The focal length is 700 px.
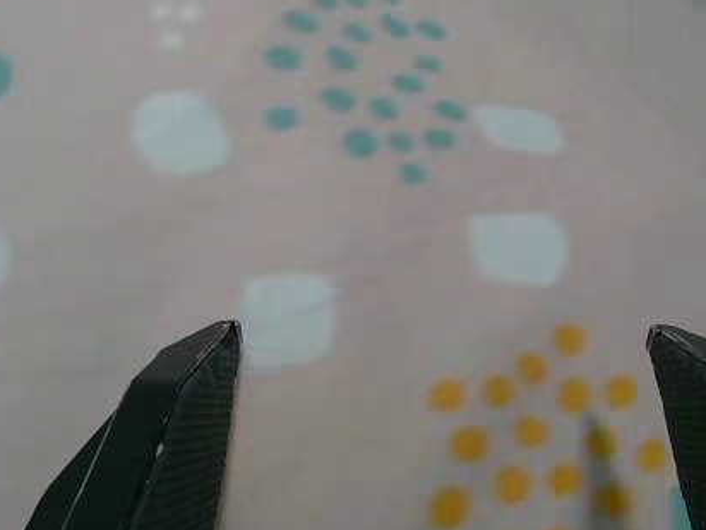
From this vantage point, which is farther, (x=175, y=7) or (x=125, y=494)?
(x=175, y=7)

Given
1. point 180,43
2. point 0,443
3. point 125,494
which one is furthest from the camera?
point 180,43

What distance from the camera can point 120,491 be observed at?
7.3 cm

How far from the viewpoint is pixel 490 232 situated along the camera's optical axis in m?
0.163

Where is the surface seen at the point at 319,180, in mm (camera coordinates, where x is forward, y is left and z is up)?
(153, 7, 19)

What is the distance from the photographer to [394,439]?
0.137 metres

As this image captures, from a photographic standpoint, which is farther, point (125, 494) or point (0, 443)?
point (0, 443)

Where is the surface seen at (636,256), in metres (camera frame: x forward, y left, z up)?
(0.170, -0.071, 0.002)

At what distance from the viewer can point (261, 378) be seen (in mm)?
130

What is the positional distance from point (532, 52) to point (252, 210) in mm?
109

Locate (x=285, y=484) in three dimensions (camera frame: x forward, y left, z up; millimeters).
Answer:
(126, 12, -39)

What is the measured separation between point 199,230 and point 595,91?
131 mm

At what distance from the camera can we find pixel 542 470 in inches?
5.68

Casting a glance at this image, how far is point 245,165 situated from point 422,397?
0.201ft

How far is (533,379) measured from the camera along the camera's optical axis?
150 millimetres

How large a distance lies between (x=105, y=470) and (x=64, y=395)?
0.162 ft

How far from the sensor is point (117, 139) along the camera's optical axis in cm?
14.4

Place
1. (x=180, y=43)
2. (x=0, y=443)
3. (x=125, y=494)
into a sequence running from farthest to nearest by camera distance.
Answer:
(x=180, y=43)
(x=0, y=443)
(x=125, y=494)

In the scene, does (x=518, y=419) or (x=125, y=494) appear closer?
(x=125, y=494)

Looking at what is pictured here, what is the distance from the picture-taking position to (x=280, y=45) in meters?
0.170

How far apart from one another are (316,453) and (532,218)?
0.078m

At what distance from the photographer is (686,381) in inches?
3.91

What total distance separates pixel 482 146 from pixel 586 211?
0.102 feet
